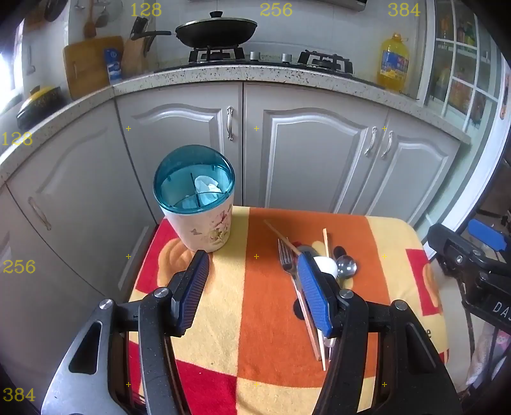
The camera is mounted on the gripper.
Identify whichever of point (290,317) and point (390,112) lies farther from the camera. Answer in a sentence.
Ranking point (290,317) and point (390,112) by depth, the farther comes out as point (390,112).
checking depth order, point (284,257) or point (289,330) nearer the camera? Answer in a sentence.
Depth-wise, of point (284,257) and point (289,330), the nearer is point (289,330).
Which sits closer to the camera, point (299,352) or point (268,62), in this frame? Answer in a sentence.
Between point (268,62) and point (299,352), the nearer to the camera turns out to be point (299,352).
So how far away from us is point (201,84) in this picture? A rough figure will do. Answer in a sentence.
Point (201,84) sits 46 cm from the camera.
